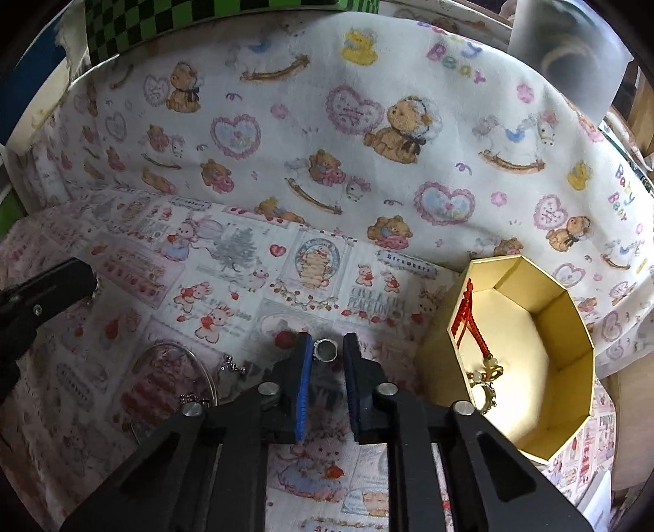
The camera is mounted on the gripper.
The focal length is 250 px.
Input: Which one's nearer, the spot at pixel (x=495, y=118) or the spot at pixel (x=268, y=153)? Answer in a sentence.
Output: Pretty sure it's the spot at pixel (x=495, y=118).
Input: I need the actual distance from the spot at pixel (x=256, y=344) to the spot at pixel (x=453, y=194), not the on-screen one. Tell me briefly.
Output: Around 134 millimetres.
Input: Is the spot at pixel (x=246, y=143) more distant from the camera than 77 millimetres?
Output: yes
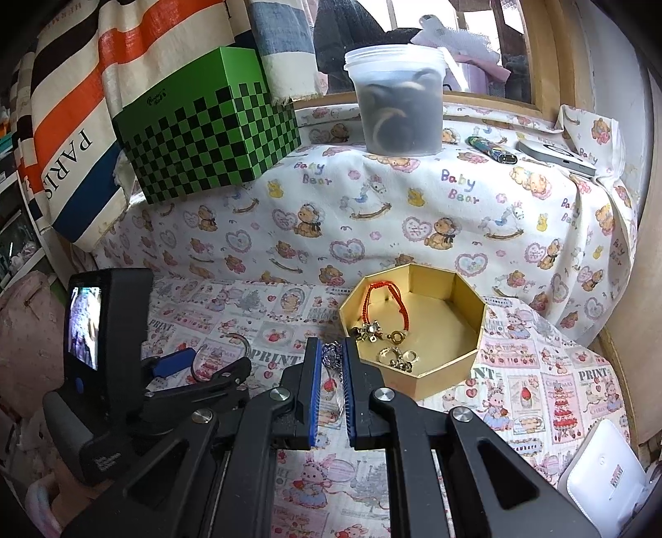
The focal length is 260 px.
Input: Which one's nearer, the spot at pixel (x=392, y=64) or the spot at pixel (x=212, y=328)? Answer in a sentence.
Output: Pretty sure it's the spot at pixel (x=392, y=64).
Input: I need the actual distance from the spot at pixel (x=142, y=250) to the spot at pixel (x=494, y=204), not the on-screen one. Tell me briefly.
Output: Around 498 millimetres.
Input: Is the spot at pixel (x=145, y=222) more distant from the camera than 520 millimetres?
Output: no
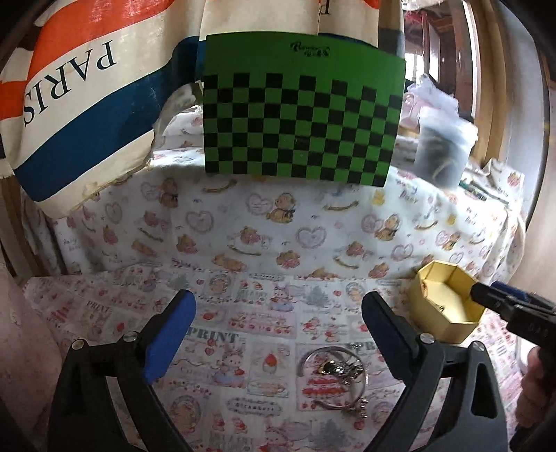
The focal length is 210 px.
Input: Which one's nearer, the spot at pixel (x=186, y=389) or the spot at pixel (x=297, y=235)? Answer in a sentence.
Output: Pretty sure it's the spot at pixel (x=186, y=389).
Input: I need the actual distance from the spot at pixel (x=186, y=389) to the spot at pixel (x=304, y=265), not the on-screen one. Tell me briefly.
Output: Around 199 millimetres.
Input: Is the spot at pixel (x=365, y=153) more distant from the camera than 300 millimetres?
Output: no
